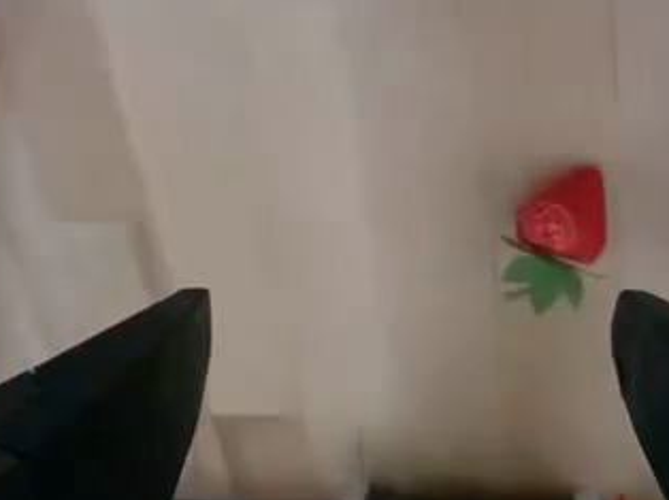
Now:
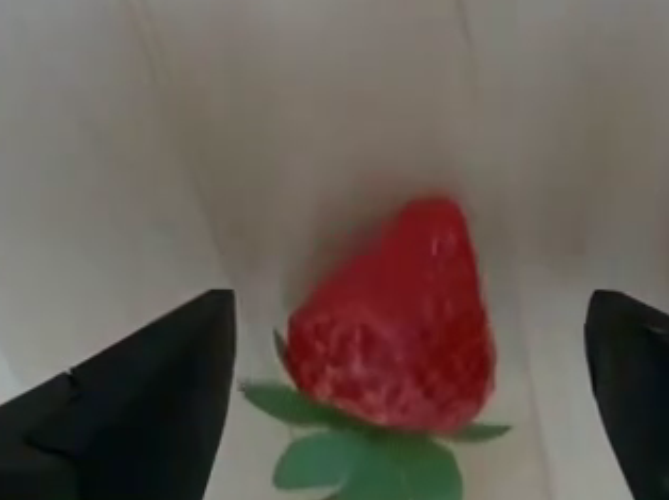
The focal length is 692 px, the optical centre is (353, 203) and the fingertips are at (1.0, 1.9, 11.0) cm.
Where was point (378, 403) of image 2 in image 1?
[558, 240]
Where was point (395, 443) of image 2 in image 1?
[559, 265]
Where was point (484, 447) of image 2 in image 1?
[595, 280]
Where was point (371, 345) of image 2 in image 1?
[560, 218]
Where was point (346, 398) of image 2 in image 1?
[545, 237]
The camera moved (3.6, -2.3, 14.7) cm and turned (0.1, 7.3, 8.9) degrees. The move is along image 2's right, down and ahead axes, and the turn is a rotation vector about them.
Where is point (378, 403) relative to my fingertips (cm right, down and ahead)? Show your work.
Match in image 1: (558, 240)
Lens distortion: small
Without the rotation = (558, 240) rotated by (-0.1, -7.3, -8.9) degrees = (469, 216)
Disparity in y = 216 - 403 = -187 px
Pixels from centre = 216 - 203 = 13 px
Depth = (focal length * move down - pixels from centre * move ahead) / disparity = (692 * (-2.3) - 13 * 14.7) / (-187) = (-1591.6 - 191.1) / (-187) = -1782.7 / (-187) = 9.5 cm
Right of the camera = (x - centre x) * depth / focal length = (378 - 353) * 9.5 / 692 = 0.3 cm
Down from the camera = (y - centre y) * depth / focal length = (403 - 203) * 9.5 / 692 = 2.7 cm
Offset = (right, down, depth) - fingertips = (0.3, 2.7, 9.5) - (1.0, 1.9, 11.0) = (-0.7, 0.8, -1.5) cm
Would the fingertips close on that exact spot? yes
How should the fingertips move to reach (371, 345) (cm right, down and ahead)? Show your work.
Match in image 1: (560, 218)
Lens distortion: small
Without the rotation = (560, 218) rotated by (-0.1, -7.3, -8.9) degrees = (467, 194)
Disparity in y = 194 - 345 = -151 px
Pixels from centre = 194 - 203 = -9 px
Depth = (focal length * move down - pixels from centre * move ahead) / disparity = (692 * (-2.3) - (-9) * 14.7) / (-151) = (-1591.6 - (-132.3)) / (-151) = -1459.3 / (-151) = 9.7 cm
Right of the camera = (x - centre x) * depth / focal length = (371 - 353) * 9.7 / 692 = 0.3 cm
Down from the camera = (y - centre y) * depth / focal length = (345 - 203) * 9.7 / 692 = 2.0 cm
Offset = (right, down, depth) - fingertips = (0.3, 2.0, 9.7) - (1.0, 1.9, 11.0) = (-0.7, 0.1, -1.3) cm
Would the fingertips close on that exact spot? yes
